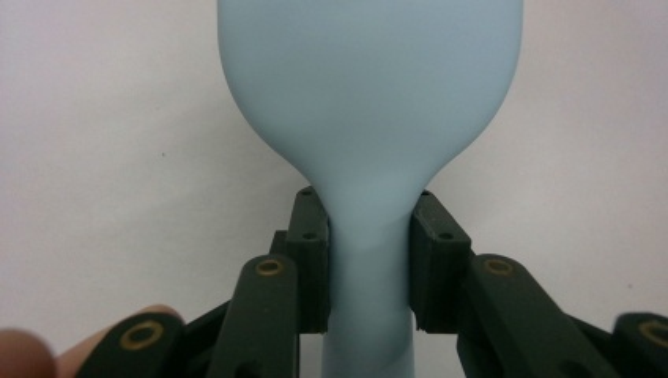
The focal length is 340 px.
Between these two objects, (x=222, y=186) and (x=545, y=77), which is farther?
(x=545, y=77)

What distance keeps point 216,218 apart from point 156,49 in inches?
3.56

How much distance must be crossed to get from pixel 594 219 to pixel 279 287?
0.16m

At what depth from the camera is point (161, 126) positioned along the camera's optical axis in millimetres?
153

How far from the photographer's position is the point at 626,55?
18.7 cm

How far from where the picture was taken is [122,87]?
0.515ft

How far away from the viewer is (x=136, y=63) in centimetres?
16.1

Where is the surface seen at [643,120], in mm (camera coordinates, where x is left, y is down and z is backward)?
(-161, -35, -176)

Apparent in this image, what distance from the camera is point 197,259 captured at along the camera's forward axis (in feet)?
0.45

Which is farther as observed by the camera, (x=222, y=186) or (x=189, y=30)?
(x=189, y=30)

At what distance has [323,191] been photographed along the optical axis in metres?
0.09

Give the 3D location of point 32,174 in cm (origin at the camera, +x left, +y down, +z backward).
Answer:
(12.6, -0.6, -14.2)

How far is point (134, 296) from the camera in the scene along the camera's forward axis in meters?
0.13

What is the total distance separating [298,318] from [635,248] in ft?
0.56

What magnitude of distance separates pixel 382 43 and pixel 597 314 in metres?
0.15

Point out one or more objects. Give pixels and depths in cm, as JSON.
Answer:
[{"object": "hairbrush", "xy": [371, 118], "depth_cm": 7.3}]

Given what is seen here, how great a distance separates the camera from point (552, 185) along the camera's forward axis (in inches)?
6.33

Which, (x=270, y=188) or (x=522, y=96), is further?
(x=522, y=96)
